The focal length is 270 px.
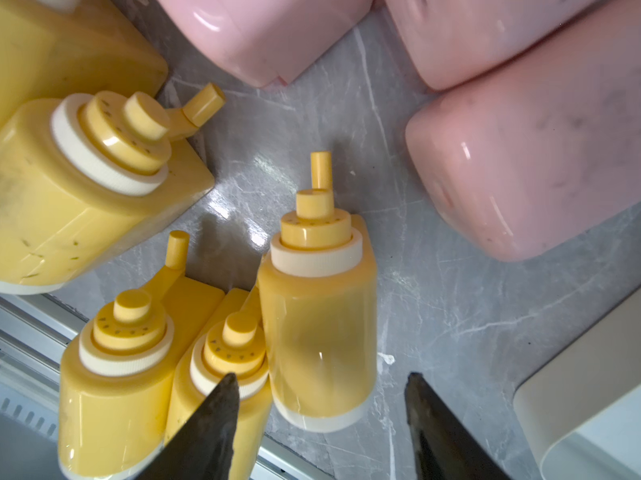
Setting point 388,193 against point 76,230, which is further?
point 388,193

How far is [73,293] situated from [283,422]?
0.605ft

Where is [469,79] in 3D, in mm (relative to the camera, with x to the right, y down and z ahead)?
(47, -47, 83)

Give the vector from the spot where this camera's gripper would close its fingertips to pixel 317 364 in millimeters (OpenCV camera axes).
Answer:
(-3, -7, 2)

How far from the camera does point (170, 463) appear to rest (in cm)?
6.1

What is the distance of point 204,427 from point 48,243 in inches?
3.05

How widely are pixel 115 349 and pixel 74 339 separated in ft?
0.08

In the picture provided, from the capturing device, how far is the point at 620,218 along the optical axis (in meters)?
0.15

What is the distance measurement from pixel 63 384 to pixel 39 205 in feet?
0.24

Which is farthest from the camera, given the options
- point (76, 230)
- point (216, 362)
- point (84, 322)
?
point (84, 322)

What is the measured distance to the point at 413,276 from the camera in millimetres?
175

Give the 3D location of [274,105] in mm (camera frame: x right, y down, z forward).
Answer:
(-25, -69, 147)

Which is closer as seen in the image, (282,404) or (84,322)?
(282,404)

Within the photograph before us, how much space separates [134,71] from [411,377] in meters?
0.17

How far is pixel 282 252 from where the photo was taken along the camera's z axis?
0.10 meters

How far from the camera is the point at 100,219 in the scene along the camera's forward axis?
0.09m

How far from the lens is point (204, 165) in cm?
15.7

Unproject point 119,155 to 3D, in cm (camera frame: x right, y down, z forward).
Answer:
(-6.5, -2.6, 8.7)

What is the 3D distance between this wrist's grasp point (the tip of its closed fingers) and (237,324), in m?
0.04

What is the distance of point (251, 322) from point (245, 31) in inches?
3.90

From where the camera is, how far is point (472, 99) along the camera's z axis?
0.243ft

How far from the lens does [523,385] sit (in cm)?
19.2

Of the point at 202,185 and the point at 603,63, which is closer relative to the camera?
the point at 603,63

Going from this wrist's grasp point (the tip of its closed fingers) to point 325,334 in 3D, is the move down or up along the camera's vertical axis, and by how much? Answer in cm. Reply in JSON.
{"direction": "up", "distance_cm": 1.8}

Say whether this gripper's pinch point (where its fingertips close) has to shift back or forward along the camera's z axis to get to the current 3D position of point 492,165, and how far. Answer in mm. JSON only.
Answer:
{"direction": "back", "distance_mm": 21}

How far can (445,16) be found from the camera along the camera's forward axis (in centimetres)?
7.1

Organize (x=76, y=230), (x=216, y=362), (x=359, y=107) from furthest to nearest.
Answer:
(x=359, y=107)
(x=216, y=362)
(x=76, y=230)
